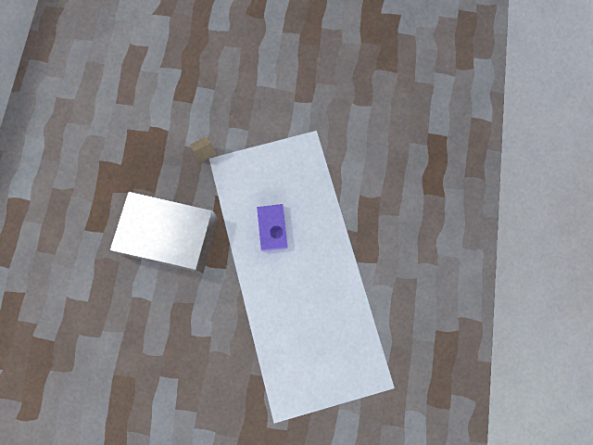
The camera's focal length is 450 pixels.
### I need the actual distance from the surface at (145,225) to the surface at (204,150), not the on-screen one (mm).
168 millimetres

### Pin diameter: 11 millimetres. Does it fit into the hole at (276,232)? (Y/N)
Y

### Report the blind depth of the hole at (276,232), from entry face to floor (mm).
15 millimetres

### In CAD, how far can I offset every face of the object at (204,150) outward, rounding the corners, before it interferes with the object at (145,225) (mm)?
95 millimetres

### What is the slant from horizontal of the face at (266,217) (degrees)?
0°

